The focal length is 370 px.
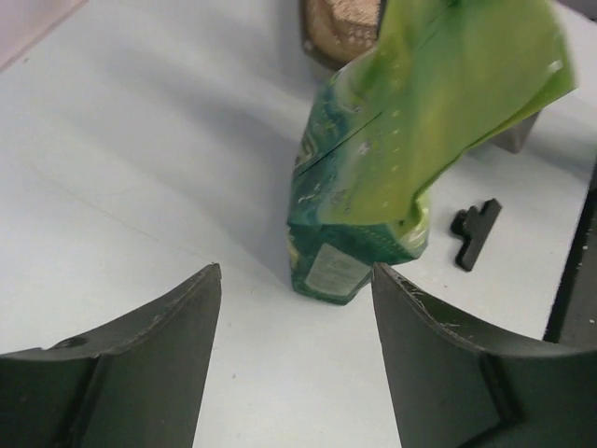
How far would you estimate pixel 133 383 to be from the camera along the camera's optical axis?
0.073m

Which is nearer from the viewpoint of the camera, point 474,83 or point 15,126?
point 474,83

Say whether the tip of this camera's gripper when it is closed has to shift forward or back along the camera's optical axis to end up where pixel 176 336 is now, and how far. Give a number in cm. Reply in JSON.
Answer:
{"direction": "back", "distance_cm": 5.2}

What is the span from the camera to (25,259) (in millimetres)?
366

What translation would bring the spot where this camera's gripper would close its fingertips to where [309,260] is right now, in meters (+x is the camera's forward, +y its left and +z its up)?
(0.178, -0.009, -0.013)

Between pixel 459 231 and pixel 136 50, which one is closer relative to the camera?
pixel 459 231

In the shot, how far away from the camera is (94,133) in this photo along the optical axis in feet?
1.384

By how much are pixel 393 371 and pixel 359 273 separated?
0.194 m

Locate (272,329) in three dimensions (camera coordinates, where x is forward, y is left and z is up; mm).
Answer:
(374, 30, -106)

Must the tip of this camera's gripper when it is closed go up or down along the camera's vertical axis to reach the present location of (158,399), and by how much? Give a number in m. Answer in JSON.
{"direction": "down", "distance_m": 0.023}

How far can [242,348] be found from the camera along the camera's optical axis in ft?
1.194

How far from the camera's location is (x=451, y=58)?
6.43 inches

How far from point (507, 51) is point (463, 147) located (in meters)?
0.036

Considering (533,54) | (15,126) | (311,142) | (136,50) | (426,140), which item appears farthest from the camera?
(136,50)

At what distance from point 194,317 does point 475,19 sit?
165 mm

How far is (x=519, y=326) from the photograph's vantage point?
1.333ft

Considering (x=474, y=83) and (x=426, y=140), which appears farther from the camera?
(x=426, y=140)

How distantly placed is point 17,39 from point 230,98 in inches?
10.31

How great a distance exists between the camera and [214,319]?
140 millimetres

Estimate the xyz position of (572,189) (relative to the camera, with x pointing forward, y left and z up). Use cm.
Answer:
(48.0, -36.0, 5.0)

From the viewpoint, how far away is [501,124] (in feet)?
0.411

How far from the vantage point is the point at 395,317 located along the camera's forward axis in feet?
0.392

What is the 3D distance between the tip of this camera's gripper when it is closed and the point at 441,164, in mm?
74

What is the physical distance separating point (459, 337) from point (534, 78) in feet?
0.293

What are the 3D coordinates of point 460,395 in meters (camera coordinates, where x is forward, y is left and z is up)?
(0.072, -0.032, -0.034)

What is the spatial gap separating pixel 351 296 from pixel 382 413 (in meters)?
0.119

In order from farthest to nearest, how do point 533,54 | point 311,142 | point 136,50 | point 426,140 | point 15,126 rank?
point 136,50
point 15,126
point 311,142
point 426,140
point 533,54
